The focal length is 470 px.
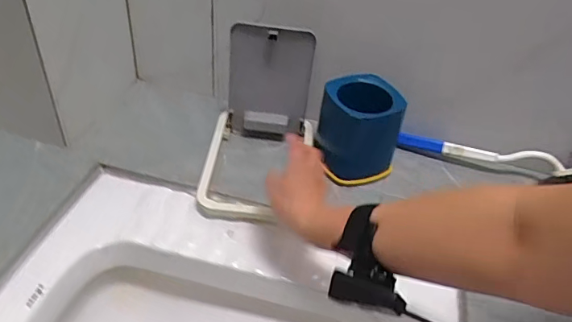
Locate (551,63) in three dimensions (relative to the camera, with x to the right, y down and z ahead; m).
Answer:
(0.391, -0.144, 0.689)

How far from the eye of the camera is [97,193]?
2.213 feet

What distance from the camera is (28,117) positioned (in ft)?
2.306

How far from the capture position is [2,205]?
2.052 ft

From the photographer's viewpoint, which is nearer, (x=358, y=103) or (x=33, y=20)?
(x=33, y=20)

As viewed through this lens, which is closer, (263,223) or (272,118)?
(263,223)

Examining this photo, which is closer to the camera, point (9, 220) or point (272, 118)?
point (9, 220)

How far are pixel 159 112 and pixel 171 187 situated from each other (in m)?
0.169

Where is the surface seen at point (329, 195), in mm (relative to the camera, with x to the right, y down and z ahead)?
(65, 51, 694)

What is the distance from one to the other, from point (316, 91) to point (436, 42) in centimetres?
21.1

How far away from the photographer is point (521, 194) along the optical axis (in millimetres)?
344

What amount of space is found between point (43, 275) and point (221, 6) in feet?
1.562

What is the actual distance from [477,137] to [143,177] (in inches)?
22.60

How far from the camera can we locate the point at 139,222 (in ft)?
2.163

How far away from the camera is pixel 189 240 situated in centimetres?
64.8

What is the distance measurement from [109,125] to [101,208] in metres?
0.130

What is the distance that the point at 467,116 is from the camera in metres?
0.785

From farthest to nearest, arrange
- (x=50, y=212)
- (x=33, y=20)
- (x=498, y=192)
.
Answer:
1. (x=50, y=212)
2. (x=33, y=20)
3. (x=498, y=192)

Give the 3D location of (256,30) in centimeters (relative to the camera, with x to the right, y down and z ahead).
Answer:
(-4.2, -18.6, 66.5)

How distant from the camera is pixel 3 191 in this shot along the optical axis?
0.640 meters

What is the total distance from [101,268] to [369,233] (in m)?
0.341

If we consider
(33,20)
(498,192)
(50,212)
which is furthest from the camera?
(50,212)

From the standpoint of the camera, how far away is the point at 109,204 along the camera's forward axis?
0.668 meters
